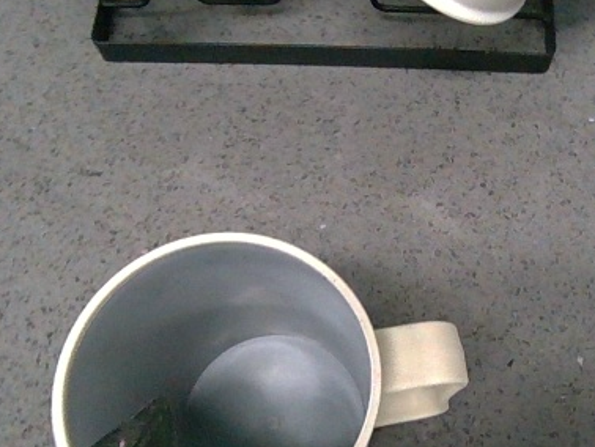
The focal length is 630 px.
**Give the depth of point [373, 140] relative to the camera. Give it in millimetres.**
Maybe 293 millimetres.

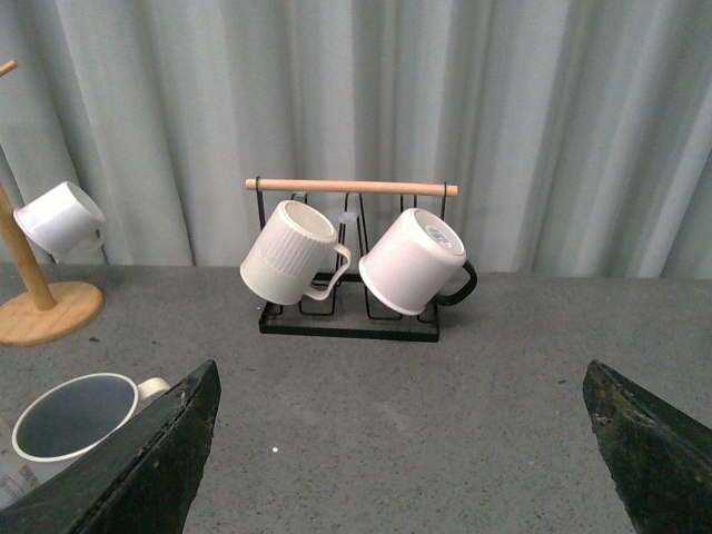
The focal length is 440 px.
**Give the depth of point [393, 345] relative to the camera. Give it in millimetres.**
Maybe 537 millimetres.

